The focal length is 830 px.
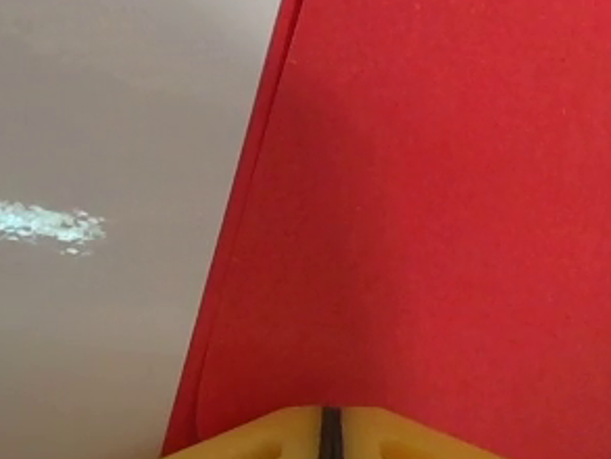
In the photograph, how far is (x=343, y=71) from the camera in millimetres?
93

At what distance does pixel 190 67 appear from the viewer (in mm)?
83

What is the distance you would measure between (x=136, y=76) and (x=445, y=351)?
2.16 inches

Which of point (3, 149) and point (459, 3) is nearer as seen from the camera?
point (3, 149)

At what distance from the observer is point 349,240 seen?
0.097 meters

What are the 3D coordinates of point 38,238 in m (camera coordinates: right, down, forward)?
(-0.024, 0.001, 0.076)

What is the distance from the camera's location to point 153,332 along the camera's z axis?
8.5cm

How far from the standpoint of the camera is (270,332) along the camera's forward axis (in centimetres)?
9.2

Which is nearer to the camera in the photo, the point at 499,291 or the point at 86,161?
the point at 86,161

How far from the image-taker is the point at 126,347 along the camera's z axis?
0.272 ft

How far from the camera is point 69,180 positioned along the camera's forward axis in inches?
3.03

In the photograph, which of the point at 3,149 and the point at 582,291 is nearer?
the point at 3,149

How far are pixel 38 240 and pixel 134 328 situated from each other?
13 millimetres

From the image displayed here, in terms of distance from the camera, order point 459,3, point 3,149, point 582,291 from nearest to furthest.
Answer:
point 3,149
point 459,3
point 582,291

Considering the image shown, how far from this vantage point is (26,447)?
7.8 centimetres

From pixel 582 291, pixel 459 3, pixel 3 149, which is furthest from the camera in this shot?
pixel 582 291

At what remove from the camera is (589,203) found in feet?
0.404

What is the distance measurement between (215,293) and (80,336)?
15mm

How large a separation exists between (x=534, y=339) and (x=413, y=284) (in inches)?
1.03

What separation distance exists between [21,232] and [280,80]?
0.103 feet

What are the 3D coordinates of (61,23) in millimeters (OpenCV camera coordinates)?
(-22, -19, 74)

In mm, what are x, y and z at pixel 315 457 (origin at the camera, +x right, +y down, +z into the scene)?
(1, 21, 79)
